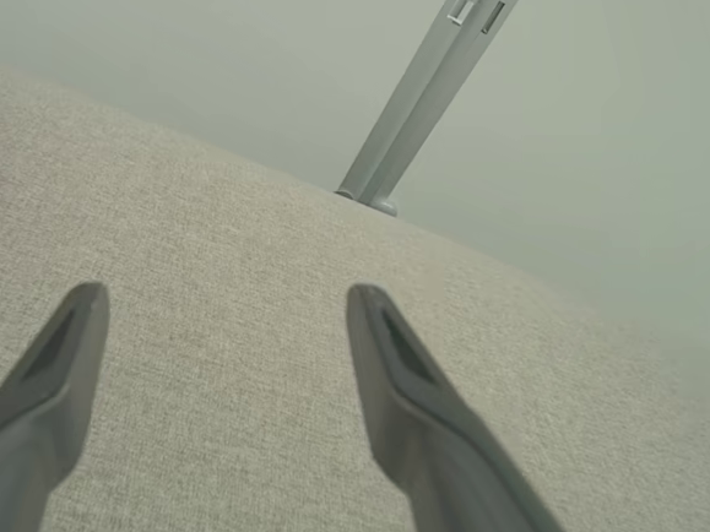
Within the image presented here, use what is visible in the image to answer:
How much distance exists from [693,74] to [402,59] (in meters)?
0.309

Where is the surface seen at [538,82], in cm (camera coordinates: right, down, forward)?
(18.9, -19.4, 69.7)

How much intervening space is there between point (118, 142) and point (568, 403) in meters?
0.286

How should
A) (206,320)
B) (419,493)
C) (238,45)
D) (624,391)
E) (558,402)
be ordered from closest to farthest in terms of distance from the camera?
1. (419,493)
2. (206,320)
3. (558,402)
4. (624,391)
5. (238,45)

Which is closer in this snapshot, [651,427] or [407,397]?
[407,397]

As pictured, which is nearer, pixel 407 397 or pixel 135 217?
pixel 407 397

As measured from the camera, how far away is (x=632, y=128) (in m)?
0.744

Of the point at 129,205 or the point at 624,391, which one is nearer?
the point at 129,205

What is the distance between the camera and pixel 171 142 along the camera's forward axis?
1.191 feet

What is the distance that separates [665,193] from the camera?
2.625 feet

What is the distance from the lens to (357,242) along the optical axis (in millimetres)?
379

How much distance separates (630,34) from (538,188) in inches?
7.09

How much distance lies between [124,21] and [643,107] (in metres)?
0.560

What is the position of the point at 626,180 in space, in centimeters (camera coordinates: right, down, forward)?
(30.5, -9.9, 78.2)

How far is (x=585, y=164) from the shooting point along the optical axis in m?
0.762

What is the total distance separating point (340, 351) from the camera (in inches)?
11.11

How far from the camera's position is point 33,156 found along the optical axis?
0.277 m

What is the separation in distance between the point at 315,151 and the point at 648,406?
1.379 ft

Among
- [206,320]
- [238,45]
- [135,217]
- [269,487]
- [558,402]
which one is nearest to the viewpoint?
[269,487]

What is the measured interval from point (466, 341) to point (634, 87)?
492mm

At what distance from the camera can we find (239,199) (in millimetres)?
346

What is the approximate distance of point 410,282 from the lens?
37.0 cm

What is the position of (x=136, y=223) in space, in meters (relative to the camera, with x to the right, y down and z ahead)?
(-0.103, -0.021, 0.275)
